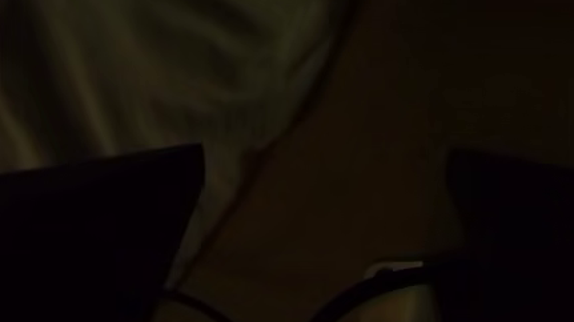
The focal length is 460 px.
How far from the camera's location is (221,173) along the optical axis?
0.185 m

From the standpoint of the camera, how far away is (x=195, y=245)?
206 millimetres

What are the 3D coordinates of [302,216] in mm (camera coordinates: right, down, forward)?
(6, 23, 191)

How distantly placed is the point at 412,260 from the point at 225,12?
0.431 ft

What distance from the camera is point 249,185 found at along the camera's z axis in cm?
18.7

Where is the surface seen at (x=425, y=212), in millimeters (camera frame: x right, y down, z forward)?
(56, 23, 185)

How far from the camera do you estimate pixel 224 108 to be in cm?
17.1

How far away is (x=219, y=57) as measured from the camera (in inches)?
6.37

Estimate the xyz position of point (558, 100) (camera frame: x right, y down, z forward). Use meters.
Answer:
(0.106, -0.019, 0.157)

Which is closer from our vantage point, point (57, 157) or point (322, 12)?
point (322, 12)

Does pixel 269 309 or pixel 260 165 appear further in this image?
pixel 269 309

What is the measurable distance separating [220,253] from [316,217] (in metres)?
0.049

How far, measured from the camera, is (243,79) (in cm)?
16.5

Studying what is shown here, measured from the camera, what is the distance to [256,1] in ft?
0.495

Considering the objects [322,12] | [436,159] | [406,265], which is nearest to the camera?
[322,12]

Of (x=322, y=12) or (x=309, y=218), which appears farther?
(x=309, y=218)

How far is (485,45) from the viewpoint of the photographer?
0.492 ft

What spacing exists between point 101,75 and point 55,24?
2.9cm

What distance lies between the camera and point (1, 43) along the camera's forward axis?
0.168 m

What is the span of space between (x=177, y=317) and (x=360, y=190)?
125mm

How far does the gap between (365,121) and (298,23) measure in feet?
0.145

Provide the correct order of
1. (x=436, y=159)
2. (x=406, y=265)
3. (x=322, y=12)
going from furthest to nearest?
(x=406, y=265)
(x=436, y=159)
(x=322, y=12)

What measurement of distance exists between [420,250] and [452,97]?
72 millimetres
